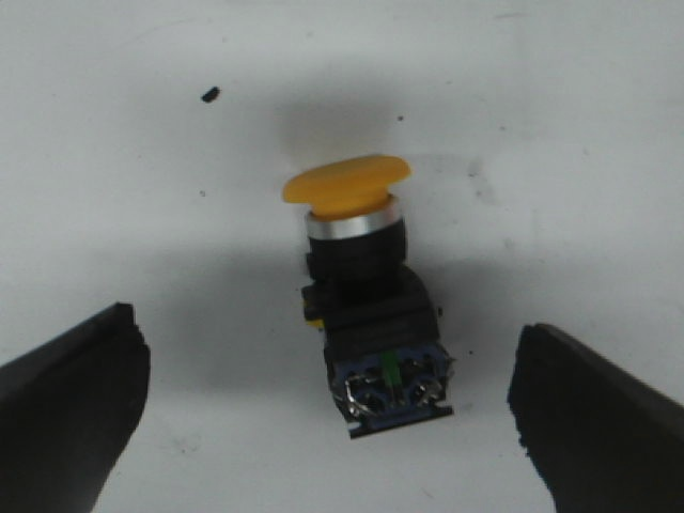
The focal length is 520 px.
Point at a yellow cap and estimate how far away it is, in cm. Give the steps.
Location: (343, 189)
Opposite edges: (289, 202), (408, 174)
Span in pixels = sqrt((408 - 289)**2 + (202 - 174)**2) = 122 px
True span ~ 3.7 cm
Depth = focal length * true span / span in pixels = 520 * 3.7 / 122 = 15.8 cm
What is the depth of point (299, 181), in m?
0.155
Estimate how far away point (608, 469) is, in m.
0.075
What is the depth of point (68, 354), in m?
0.075
